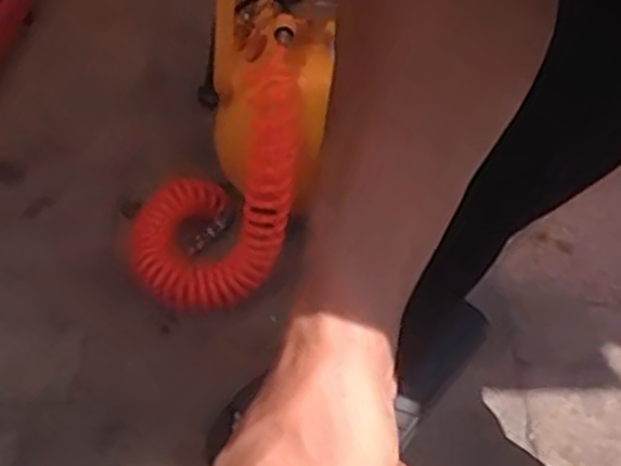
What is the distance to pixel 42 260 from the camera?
1062 mm

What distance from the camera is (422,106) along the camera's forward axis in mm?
310

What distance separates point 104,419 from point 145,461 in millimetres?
69

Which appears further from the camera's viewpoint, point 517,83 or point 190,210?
point 190,210

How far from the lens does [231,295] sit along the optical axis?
3.242 feet

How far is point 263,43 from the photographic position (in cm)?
94.0

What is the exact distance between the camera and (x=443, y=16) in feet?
0.997

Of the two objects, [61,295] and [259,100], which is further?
[61,295]

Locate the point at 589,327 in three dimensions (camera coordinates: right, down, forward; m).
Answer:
(0.368, 0.125, 1.064)

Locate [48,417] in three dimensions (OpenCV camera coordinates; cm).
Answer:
(-29.1, 20.5, 88.7)

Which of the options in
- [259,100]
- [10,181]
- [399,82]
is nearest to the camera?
[399,82]

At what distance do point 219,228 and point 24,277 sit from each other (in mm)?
256

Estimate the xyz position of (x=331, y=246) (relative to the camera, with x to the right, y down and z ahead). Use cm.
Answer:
(0.8, 0.5, 30.4)

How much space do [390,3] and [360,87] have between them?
0.107 feet

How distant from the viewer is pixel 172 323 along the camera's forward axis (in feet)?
3.243

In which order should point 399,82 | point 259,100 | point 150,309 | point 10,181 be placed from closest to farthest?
point 399,82 → point 259,100 → point 150,309 → point 10,181

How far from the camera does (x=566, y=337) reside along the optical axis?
104.7 cm

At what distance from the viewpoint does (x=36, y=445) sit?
0.864m

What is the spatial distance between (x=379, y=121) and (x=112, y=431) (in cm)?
68.2

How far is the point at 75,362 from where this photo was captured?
93.6 cm

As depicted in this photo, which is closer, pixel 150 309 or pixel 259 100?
pixel 259 100

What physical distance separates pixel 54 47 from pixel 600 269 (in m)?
0.894

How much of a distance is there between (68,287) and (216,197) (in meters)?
0.223
